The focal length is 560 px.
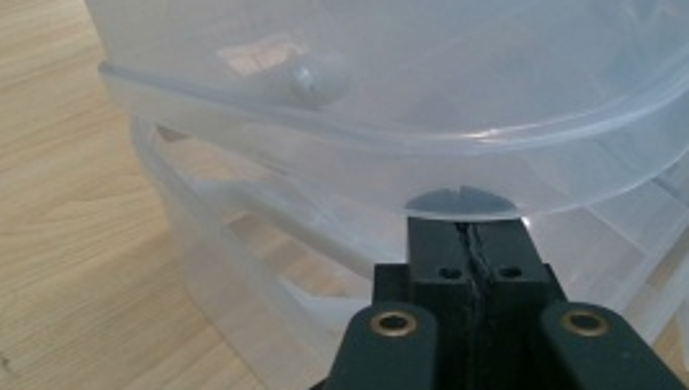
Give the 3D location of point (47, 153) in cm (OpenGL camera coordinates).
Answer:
(-15.9, 2.2, -31.7)

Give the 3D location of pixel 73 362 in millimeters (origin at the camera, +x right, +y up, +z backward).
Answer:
(-114, -71, -247)

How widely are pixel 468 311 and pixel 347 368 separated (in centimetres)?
2.4

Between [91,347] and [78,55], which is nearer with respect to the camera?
[91,347]

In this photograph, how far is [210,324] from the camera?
0.867 ft

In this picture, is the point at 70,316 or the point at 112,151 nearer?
the point at 70,316

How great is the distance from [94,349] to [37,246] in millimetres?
65

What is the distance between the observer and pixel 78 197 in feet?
0.988

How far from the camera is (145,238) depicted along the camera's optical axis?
0.290 meters

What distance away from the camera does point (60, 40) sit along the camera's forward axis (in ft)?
1.237

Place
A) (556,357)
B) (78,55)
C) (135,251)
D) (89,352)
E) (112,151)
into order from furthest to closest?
(78,55), (112,151), (135,251), (89,352), (556,357)

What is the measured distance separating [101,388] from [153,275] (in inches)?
2.24

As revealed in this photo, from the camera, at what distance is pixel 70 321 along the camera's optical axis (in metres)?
0.258

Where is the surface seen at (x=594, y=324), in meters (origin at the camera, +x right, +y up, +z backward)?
(0.033, -0.017, -0.071)

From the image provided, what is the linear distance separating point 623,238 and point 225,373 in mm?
235

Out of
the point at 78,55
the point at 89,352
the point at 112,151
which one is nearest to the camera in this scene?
the point at 89,352

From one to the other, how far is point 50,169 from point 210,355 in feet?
0.458

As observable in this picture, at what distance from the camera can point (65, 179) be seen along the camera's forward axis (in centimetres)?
30.7

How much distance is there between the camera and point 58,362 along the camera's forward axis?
24.6 centimetres

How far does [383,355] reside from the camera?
0.067 metres

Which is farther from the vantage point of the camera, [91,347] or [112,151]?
[112,151]

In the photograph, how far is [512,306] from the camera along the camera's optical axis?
0.078 m

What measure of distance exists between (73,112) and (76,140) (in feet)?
0.075
